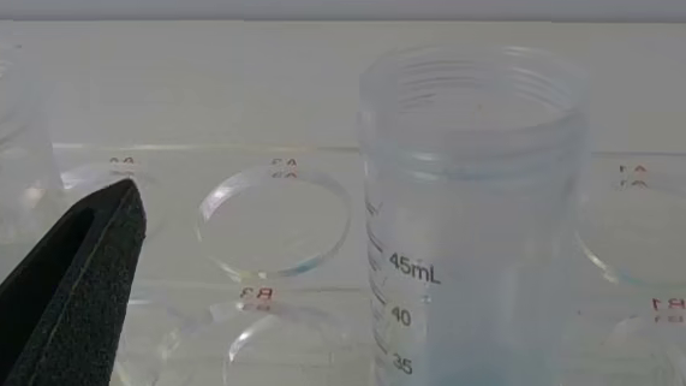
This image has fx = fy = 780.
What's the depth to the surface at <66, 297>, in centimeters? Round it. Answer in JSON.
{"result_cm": 9}

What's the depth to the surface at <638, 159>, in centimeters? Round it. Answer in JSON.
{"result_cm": 27}

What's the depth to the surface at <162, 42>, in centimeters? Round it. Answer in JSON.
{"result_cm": 34}

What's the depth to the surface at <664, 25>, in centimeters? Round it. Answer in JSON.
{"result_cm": 33}

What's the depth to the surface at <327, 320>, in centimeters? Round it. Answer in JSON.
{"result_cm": 23}

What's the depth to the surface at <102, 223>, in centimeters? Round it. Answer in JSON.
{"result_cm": 11}

